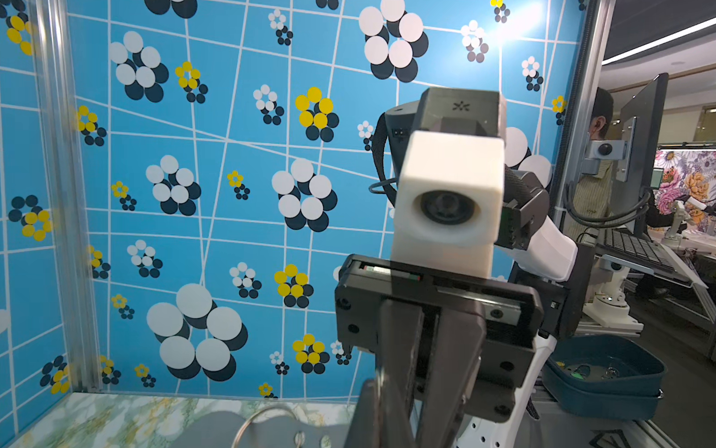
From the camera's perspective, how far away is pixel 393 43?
1.949 feet

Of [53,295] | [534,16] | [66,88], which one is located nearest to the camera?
[534,16]

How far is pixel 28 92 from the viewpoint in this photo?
597 mm

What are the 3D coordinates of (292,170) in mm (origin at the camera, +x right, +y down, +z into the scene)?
(-135, -109, 647)

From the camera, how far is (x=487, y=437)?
0.46 m

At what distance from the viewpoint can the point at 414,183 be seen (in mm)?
92

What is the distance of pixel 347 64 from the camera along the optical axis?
1.983 feet

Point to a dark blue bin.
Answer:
[607,376]

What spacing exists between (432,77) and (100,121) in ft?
2.21

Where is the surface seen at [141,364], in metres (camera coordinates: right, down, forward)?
(-0.457, 0.278, 0.671)

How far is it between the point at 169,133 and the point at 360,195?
407mm

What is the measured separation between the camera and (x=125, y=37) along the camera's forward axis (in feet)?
1.98

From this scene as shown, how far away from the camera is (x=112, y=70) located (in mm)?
613

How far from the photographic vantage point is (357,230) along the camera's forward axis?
0.67 metres

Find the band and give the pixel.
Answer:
(234,445)

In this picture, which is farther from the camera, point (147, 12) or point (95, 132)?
point (95, 132)

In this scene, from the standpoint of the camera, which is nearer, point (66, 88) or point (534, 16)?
point (534, 16)

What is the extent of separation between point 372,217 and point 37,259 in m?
0.68

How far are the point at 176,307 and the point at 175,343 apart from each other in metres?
0.07
